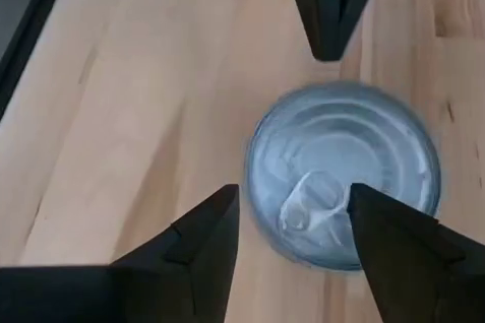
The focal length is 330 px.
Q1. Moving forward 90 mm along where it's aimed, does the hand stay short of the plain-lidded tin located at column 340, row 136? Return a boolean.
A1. false

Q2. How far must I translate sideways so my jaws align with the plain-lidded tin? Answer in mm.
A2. right by 21 mm

